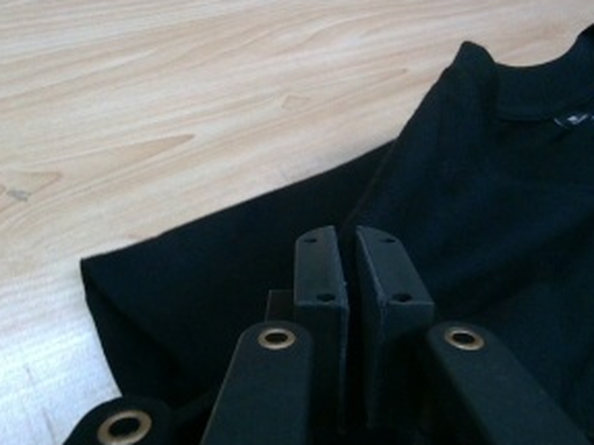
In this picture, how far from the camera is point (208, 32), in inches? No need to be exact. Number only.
13
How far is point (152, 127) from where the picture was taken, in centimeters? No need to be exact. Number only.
26
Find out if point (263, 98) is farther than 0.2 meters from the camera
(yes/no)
Yes.
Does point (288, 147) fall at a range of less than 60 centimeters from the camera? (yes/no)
Yes.
